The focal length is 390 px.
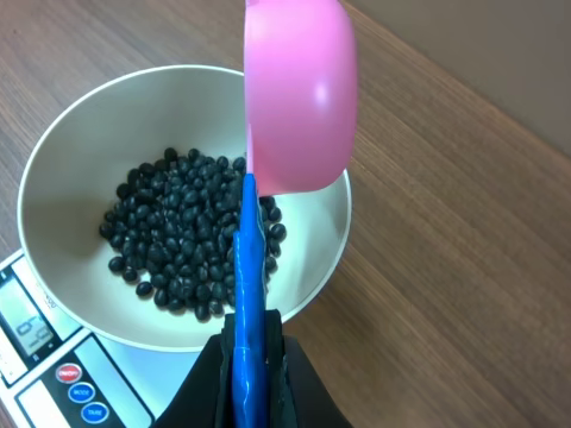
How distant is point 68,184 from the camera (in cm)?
21.3

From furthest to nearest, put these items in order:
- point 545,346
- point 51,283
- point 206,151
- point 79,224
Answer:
point 545,346
point 206,151
point 79,224
point 51,283

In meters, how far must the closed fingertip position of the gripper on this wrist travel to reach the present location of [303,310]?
0.188

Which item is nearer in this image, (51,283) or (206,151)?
(51,283)

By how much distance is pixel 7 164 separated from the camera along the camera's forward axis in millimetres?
294

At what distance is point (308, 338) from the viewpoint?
0.885 ft

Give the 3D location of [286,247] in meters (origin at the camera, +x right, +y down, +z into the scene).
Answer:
(0.000, 0.022, 0.249)

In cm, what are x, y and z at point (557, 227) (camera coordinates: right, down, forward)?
(23.0, 1.2, 34.4)

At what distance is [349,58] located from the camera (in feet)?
0.402

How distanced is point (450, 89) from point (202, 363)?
407mm

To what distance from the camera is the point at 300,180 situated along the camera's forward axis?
0.440ft

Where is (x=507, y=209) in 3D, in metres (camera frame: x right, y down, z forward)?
(0.189, -0.004, 0.345)

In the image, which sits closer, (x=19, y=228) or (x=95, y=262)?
(x=19, y=228)

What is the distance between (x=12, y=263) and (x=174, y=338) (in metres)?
0.135

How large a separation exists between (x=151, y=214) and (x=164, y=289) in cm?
4.9

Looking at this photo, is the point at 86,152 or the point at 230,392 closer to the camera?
the point at 230,392

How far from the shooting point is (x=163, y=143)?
26.1 cm

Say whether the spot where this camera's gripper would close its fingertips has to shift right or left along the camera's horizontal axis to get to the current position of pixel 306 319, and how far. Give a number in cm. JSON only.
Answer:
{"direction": "right", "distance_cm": 2.2}

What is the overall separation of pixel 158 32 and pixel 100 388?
334mm

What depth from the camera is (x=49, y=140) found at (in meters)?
0.195

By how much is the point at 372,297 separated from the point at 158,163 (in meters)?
0.183

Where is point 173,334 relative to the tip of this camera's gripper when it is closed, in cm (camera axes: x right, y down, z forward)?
(-5.2, 3.0, 10.7)

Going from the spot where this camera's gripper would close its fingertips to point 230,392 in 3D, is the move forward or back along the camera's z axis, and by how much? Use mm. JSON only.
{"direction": "back", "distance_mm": 21}

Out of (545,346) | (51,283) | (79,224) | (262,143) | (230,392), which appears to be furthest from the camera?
(545,346)

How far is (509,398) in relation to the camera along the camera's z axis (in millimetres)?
272

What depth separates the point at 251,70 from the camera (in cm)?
11.8

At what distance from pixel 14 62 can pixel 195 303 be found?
304mm
